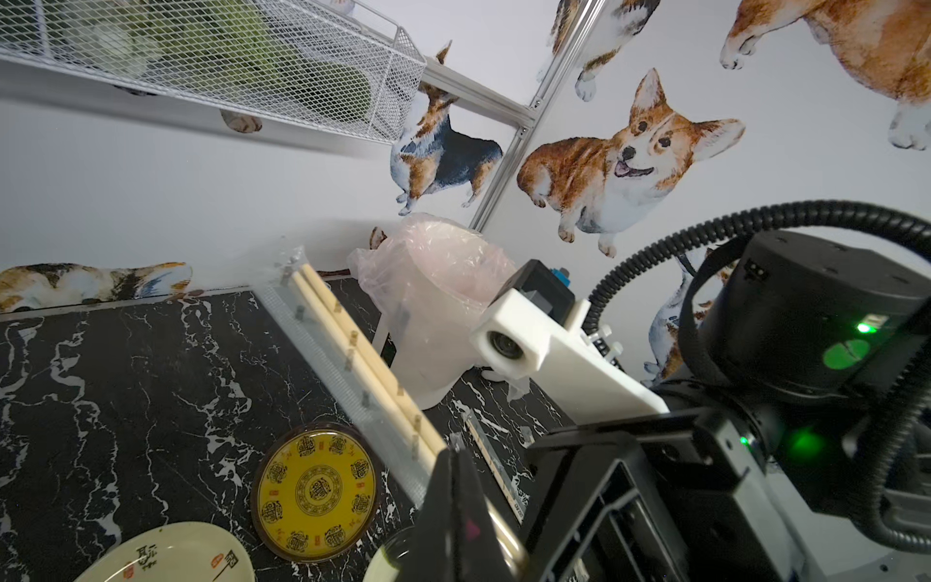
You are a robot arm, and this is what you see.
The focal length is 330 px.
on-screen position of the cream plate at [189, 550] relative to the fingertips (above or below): below
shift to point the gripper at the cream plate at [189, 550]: 255mm left and 266mm down
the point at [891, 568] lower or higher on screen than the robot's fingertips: lower
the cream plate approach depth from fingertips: 108mm
